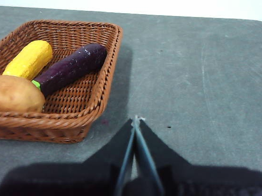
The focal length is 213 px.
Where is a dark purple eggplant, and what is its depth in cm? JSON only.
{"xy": [70, 68], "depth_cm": 32.8}
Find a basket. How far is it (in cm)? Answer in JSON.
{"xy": [93, 103], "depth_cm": 22.6}
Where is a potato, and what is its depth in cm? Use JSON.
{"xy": [11, 94], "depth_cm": 23.3}
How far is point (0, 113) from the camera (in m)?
0.207
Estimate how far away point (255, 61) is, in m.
0.468
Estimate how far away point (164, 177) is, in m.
0.064
